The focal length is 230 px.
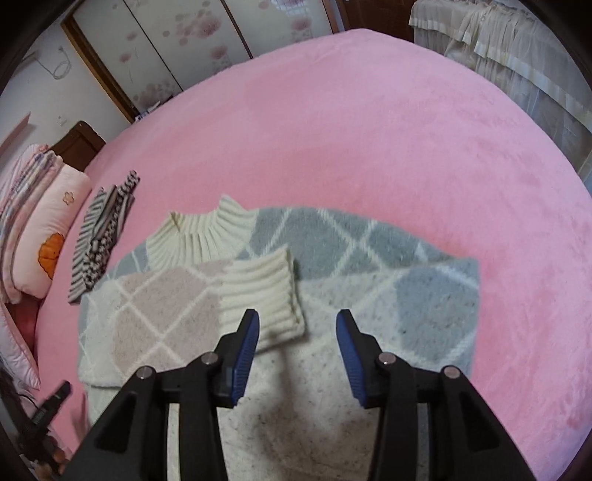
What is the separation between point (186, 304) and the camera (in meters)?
0.19

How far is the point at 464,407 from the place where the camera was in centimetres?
4.8

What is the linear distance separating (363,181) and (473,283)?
13.8 centimetres

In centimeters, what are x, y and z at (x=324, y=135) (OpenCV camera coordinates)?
(3.4, -15.4, 26.1)

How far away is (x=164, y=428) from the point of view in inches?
1.98

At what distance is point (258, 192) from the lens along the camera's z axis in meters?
0.25

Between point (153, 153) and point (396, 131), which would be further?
point (153, 153)

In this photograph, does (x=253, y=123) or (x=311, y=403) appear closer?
(x=311, y=403)

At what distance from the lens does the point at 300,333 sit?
149 mm

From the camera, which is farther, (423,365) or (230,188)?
(230,188)

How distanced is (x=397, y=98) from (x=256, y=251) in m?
0.32

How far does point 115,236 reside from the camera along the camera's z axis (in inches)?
13.59

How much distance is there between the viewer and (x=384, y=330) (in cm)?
13.5

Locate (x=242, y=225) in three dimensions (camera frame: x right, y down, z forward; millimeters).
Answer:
(-55, -30, 220)

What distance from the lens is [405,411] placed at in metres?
0.05

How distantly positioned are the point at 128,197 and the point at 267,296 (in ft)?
1.42

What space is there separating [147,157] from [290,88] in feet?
1.49
